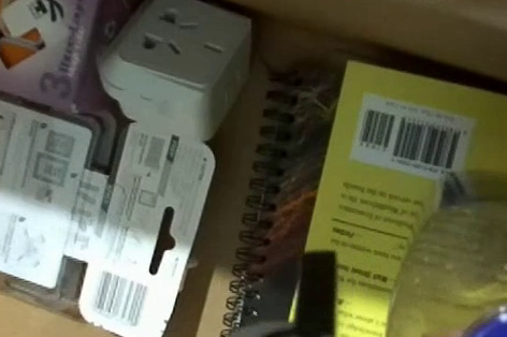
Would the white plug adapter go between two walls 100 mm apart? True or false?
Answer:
True.
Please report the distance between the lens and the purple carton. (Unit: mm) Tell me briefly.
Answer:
Estimated at 320 mm.
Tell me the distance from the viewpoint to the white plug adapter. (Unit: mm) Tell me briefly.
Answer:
327 mm from the camera.
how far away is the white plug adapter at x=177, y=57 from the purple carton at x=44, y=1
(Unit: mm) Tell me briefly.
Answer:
approx 57 mm
